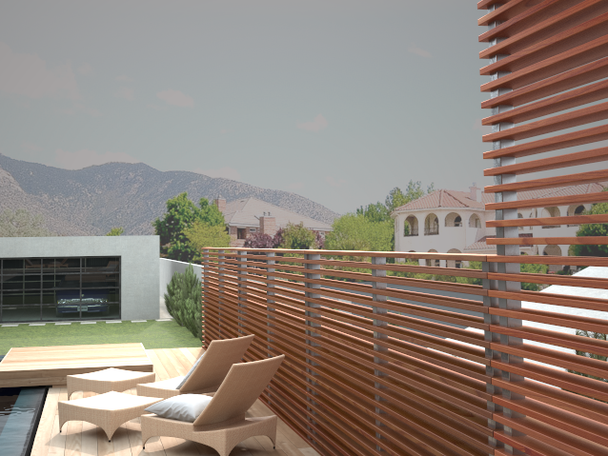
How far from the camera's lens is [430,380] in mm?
5248

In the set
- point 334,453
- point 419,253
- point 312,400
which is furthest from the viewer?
point 312,400

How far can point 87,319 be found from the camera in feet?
91.1

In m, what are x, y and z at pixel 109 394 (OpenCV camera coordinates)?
(-2.00, 1.71, 8.72)

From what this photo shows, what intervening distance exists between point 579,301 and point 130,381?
7115 millimetres

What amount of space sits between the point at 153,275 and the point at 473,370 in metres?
24.5

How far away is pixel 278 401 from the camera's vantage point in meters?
8.92

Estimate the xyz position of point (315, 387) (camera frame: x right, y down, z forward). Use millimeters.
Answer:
(100, 1396, 7519)

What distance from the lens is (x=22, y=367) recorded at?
35.8ft

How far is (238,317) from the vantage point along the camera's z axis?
37.5 ft

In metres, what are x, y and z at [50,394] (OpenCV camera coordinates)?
(-3.11, 2.03, 10.35)

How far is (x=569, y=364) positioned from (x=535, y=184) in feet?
2.58

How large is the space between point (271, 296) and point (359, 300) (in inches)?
124

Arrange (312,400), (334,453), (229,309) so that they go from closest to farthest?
(334,453) → (312,400) → (229,309)

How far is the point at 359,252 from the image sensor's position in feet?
20.4

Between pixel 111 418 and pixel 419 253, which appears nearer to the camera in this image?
pixel 419 253

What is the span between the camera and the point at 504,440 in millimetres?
4138

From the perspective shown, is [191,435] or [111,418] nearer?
[191,435]

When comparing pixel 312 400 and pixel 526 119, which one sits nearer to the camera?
pixel 526 119

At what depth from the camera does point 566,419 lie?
369 centimetres

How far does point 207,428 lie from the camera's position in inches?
291

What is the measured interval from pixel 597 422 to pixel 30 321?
2585 centimetres

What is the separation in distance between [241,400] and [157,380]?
4183 mm
